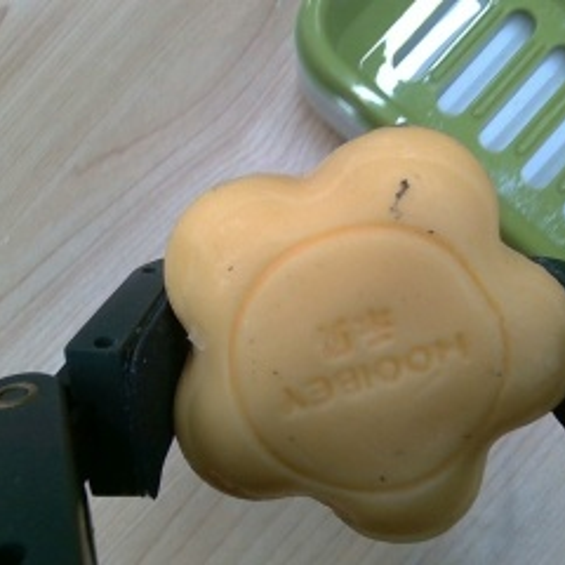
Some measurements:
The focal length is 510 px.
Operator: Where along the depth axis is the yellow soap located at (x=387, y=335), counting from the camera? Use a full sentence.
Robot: Relative to the camera, the yellow soap located at (x=387, y=335) sits at a depth of 6.2 cm.
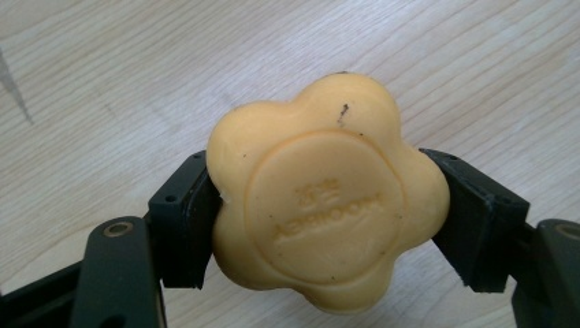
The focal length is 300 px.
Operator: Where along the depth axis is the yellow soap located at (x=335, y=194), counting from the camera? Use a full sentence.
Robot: Relative to the camera, the yellow soap located at (x=335, y=194) sits at a depth of 6.2 cm.
